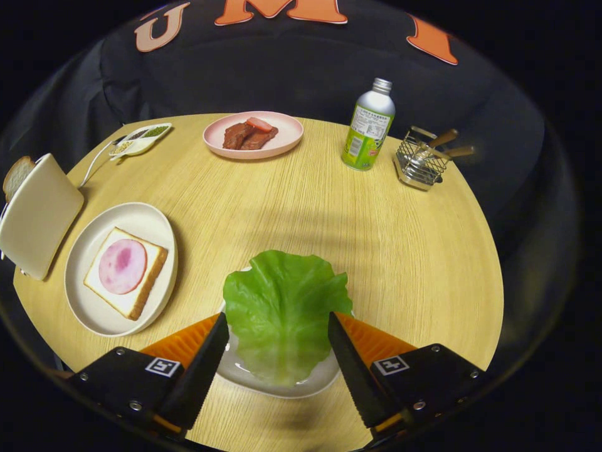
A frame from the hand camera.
* **d(the surface at [320, 351], the bottle seen at [368, 129]):** 31.7 cm
* **the bottle seen at [368, 129] or the surface at [200, 371] in front:** the surface at [200, 371]
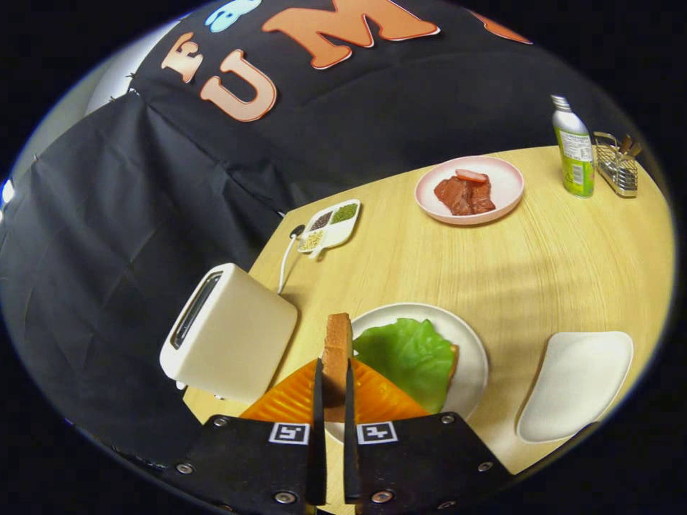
* **d(the green leaf seen at [408, 354], the cream toaster seen at [228, 336]):** 22.9 cm
* **the surface at [225, 224] or the round white plate seen at [468, 336] in front:** the round white plate seen at [468, 336]
